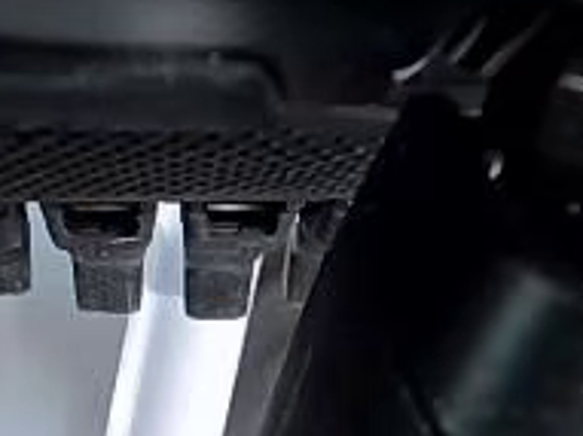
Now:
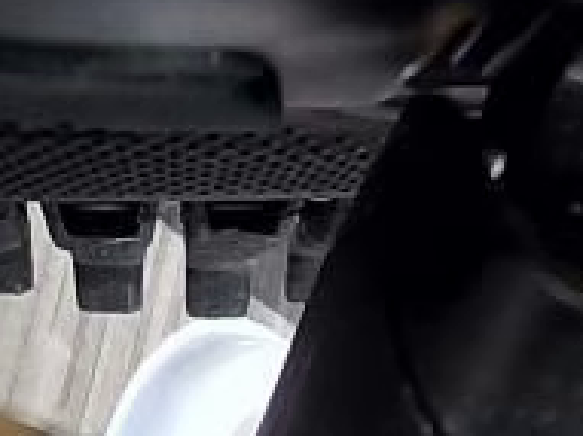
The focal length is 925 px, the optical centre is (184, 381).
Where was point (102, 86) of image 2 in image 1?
on the gripper
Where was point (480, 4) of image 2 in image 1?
on the gripper
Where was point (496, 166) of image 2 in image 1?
on the gripper
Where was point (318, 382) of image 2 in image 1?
on the gripper
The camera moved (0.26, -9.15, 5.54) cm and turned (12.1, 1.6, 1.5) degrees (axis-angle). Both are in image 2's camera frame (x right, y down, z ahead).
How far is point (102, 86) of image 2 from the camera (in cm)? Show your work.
In image 1: it moves with the camera, so can't triangulate
Depth ~ 6.2 cm
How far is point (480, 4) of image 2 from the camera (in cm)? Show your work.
In image 1: it moves with the camera, so can't triangulate
Depth ~ 5.3 cm
